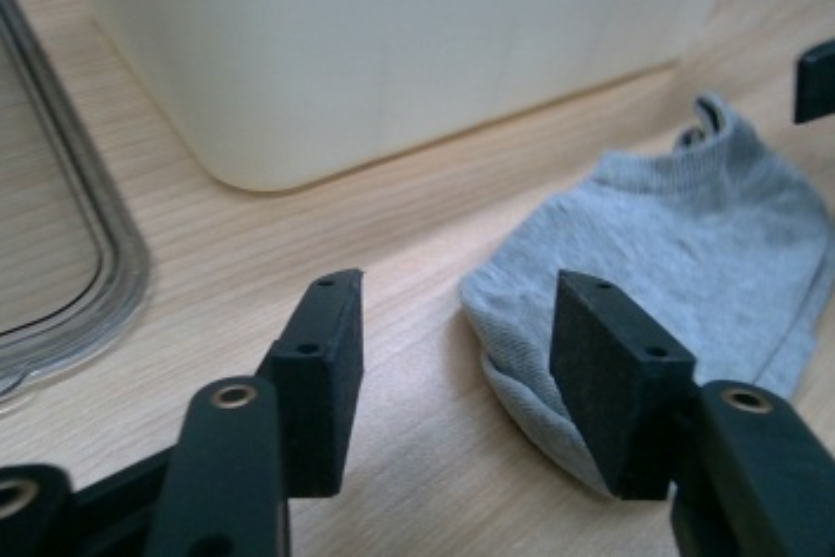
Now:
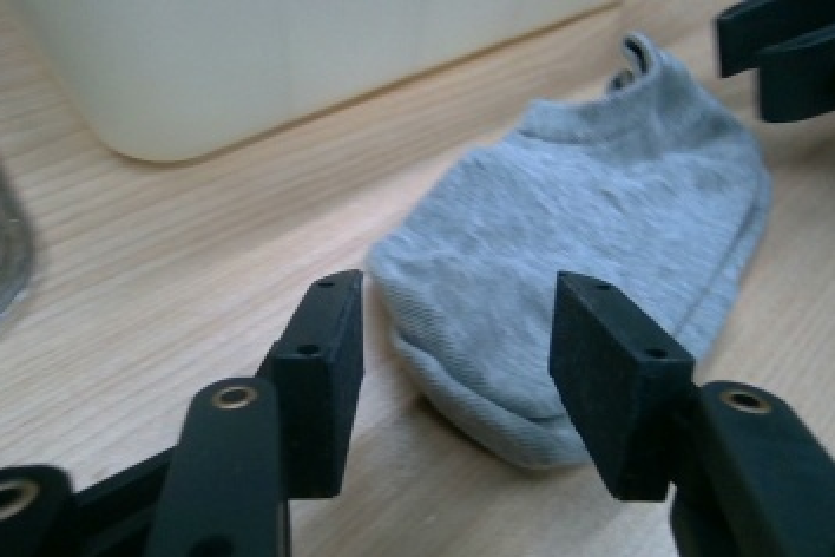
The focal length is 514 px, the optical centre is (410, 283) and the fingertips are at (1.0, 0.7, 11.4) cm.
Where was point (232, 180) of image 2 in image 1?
[323, 211]
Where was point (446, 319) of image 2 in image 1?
[540, 353]
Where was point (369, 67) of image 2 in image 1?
[451, 113]
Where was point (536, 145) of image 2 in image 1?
[609, 193]
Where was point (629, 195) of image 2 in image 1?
[702, 244]
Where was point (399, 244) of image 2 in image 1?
[487, 279]
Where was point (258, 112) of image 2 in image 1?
[350, 149]
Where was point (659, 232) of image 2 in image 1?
[733, 281]
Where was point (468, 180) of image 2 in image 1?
[551, 223]
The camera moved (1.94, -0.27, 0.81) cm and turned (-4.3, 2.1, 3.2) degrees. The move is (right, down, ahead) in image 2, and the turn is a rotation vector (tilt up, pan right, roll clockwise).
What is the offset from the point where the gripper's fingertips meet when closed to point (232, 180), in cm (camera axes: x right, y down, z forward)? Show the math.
Match in image 1: (323, 211)
Lens distortion: small
Without the rotation = (323, 211) rotated by (4.3, -2.1, -3.2) degrees = (297, 176)
Parallax in x = 297 - 232 = 65 px
Pixels from centre = 297 - 410 = -113 px
Depth = (focal length * move right - pixels from centre * move ahead) / parallax = (514 * 1.94 - (-113) * 0.81) / 65 = (997.16 - (-91.53)) / 65 = 1088.69 / 65 = 16.7 cm
Right of the camera = (x - centre x) * depth / focal length = (232 - 410) * 16.7 / 514 = -5.8 cm
Down from the camera = (y - centre y) * depth / focal length = (180 - 283) * 16.7 / 514 = -3.3 cm
From the fingertips = (right, down, depth) - fingertips = (-5.8, -3.3, 16.7) - (1.0, 0.7, 11.4) = (-6.8, -4.0, 5.3) cm
Between the fingers? no
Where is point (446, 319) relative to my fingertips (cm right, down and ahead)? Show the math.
Match in image 1: (540, 353)
Lens distortion: small
Without the rotation = (540, 353) rotated by (4.3, -2.1, -3.2) degrees = (522, 307)
Parallax in x = 522 - 446 = 76 px
Pixels from centre = 522 - 410 = 112 px
Depth = (focal length * move right - pixels from centre * move ahead) / parallax = (514 * 1.94 - 112 * 0.81) / 76 = (997.16 - 90.72) / 76 = 906.44 / 76 = 11.9 cm
Right of the camera = (x - centre x) * depth / focal length = (446 - 410) * 11.9 / 514 = 0.8 cm
Down from the camera = (y - centre y) * depth / focal length = (319 - 283) * 11.9 / 514 = 0.8 cm
From the fingertips = (right, down, depth) - fingertips = (0.8, 0.8, 11.9) - (1.0, 0.7, 11.4) = (-0.2, 0.1, 0.5) cm
Between the fingers? yes
